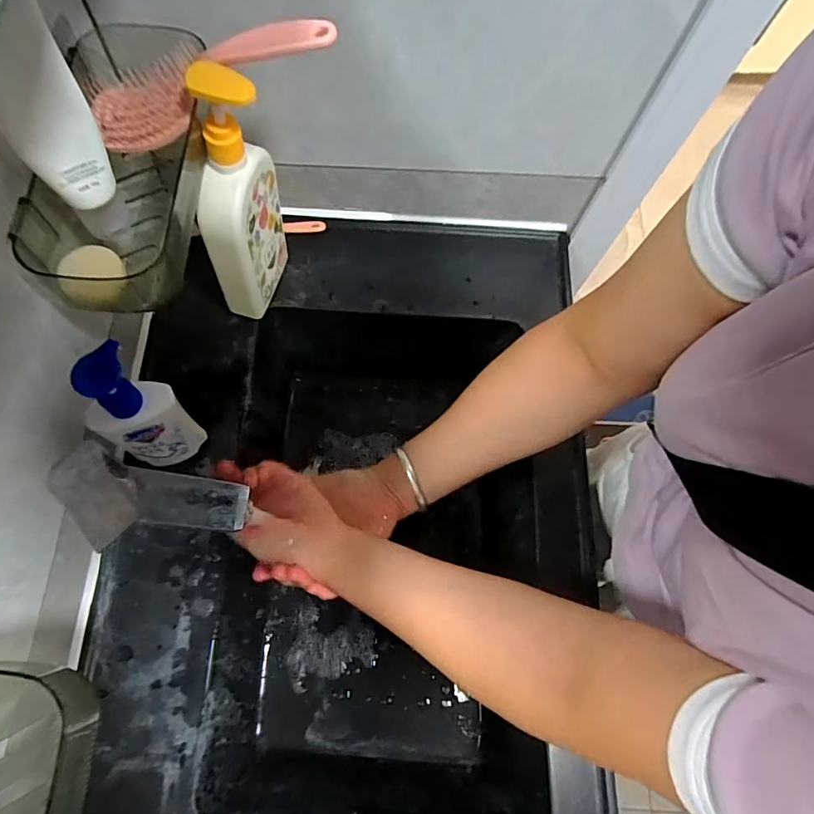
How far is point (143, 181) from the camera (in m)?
0.364
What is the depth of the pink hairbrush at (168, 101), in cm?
37.4
